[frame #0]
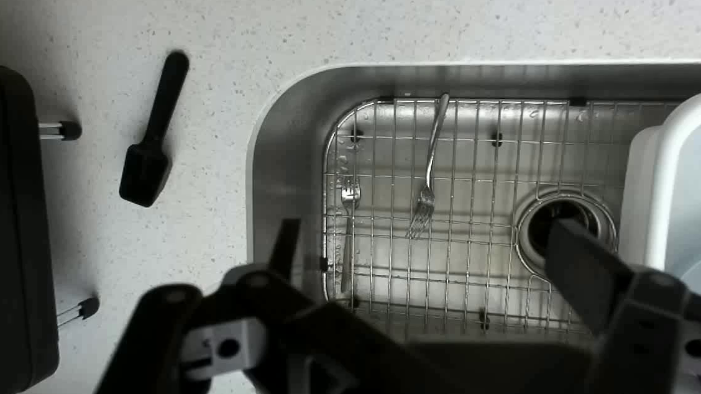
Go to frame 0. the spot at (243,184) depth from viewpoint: 44 cm.
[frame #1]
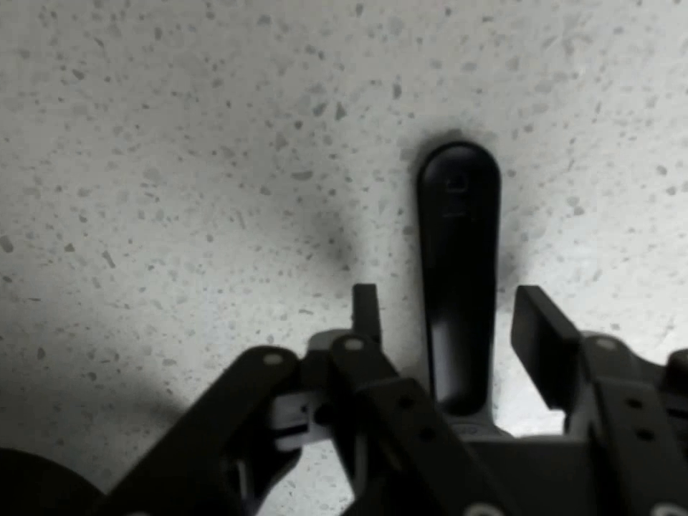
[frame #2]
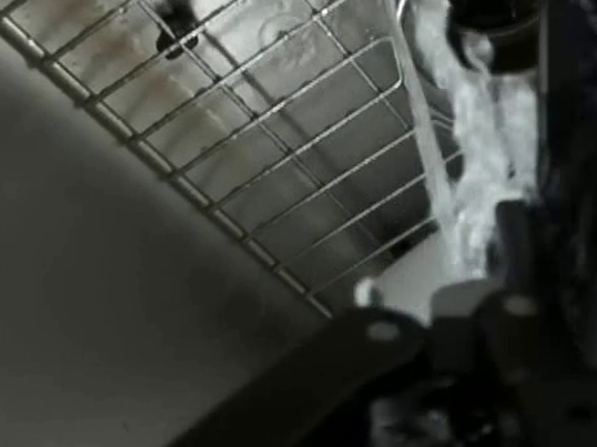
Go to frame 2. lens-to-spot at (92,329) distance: 39 cm.
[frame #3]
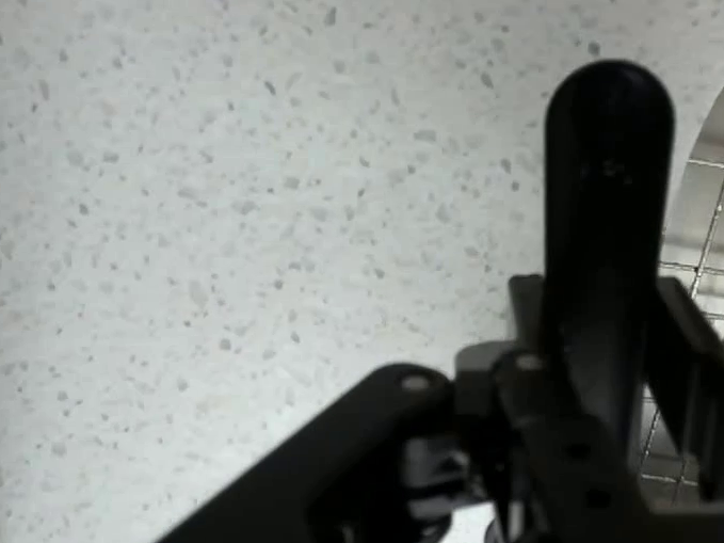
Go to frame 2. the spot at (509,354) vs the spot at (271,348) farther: The spot at (271,348).
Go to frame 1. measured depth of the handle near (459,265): 15 cm.
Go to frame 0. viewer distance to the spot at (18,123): 39 cm.
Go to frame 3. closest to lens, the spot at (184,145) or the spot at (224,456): The spot at (184,145).
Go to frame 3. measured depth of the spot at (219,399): 23 cm.
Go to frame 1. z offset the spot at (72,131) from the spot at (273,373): 4 cm.
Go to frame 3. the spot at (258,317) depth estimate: 22 cm.
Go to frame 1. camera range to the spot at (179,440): 9 cm.
